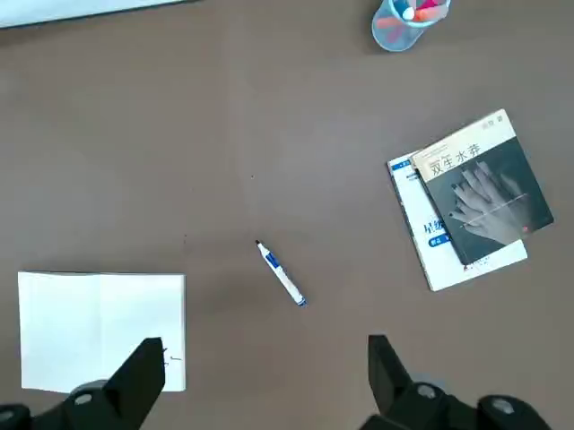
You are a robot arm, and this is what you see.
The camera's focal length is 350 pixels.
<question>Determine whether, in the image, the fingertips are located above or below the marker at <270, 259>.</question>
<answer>below</answer>
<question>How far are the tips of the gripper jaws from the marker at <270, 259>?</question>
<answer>43.5 cm</answer>
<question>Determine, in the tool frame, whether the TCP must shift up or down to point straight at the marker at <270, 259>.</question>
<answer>down</answer>
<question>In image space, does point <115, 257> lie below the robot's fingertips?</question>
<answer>no</answer>
